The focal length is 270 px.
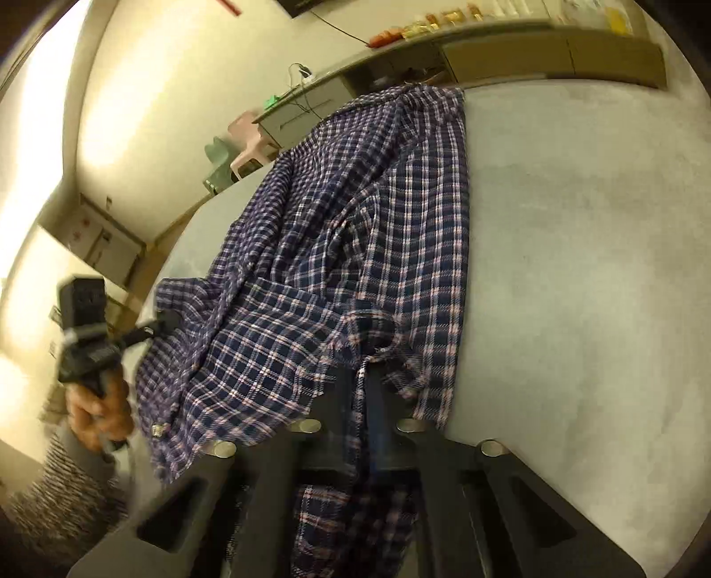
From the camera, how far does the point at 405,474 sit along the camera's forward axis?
0.199ft
